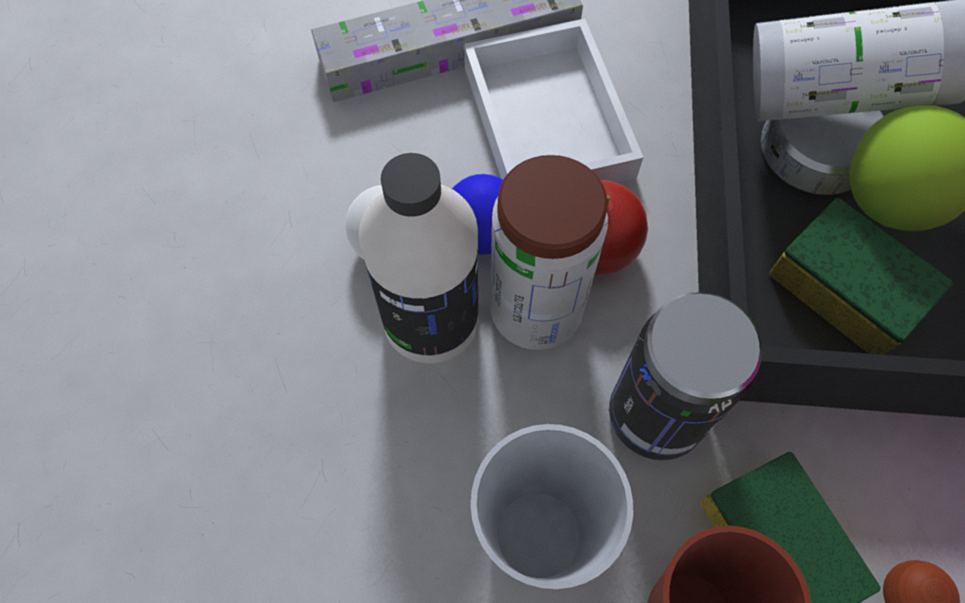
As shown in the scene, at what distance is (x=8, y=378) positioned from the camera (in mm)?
549

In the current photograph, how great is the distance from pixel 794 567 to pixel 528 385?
206 millimetres

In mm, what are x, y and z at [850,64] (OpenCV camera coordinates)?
(237, -152, 518)

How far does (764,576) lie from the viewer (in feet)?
1.409

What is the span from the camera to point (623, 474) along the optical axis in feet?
1.350

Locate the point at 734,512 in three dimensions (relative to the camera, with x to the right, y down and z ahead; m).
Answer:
(0.150, 0.125, 0.480)

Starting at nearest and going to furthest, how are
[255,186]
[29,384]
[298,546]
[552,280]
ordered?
[552,280]
[298,546]
[29,384]
[255,186]

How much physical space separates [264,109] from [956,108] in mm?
549

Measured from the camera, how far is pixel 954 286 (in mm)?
575

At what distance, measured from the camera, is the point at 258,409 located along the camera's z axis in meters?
0.540

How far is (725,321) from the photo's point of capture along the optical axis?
1.392 ft

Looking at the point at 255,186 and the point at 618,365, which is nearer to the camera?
the point at 618,365

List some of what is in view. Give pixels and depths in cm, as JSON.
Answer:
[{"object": "tray", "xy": [551, 101], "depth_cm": 64.2}, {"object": "sponge", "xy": [860, 279], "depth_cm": 53.4}]

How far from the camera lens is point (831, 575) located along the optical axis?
465mm

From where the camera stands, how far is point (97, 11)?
26.94 inches

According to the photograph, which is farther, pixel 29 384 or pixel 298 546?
pixel 29 384

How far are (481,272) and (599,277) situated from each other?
3.36 inches

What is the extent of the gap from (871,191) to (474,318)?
273 millimetres
